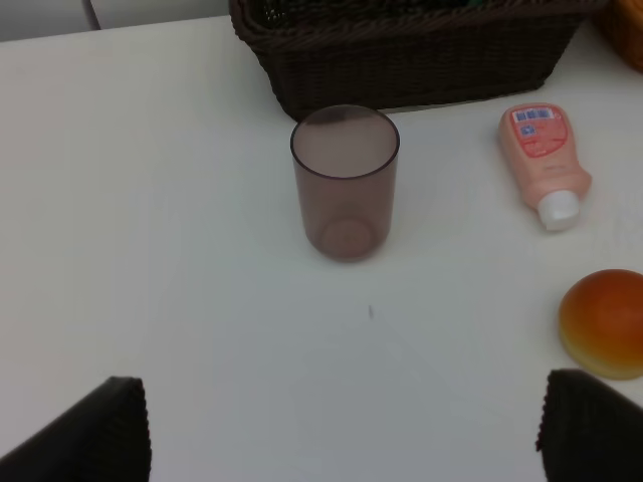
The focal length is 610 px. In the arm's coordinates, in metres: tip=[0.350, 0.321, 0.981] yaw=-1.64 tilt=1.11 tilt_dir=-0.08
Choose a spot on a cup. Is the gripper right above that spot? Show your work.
Cup: pixel (346, 181)
Going straight down, the gripper lands: below the image
Error right in the image: about 0.013 m
Error up in the image: about 0.202 m
Image right, in the arm's axes = (cos(yaw), sin(yaw)) = (cos(-1.64), sin(-1.64)) = (-0.069, -0.998)
Image up, in the arm's axes = (-sin(yaw), cos(yaw)) = (0.998, -0.069)
Move = error right * image right + error up * image up = 0.013 * (-0.069, -0.998) + 0.202 * (0.998, -0.069) = (0.201, -0.027) m
Goal = tip + move = (0.350, 0.321) + (0.201, -0.027) = (0.551, 0.294) m
Length of the move = sqrt(0.201^2 + (-0.027)^2) = 0.203 m
Lined up (within 0.02 m)? 0.203 >= 0.02, so no
